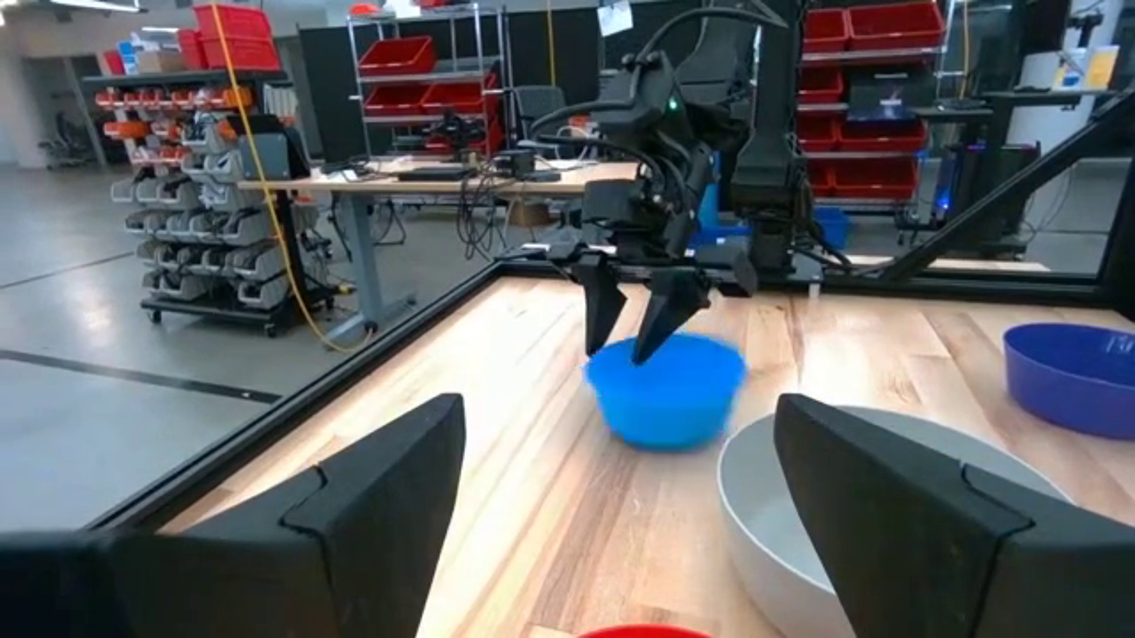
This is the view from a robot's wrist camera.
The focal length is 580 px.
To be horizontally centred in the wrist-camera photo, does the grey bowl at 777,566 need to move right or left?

left

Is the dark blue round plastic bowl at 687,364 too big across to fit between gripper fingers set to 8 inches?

no

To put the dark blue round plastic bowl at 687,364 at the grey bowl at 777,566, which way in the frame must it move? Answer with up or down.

down

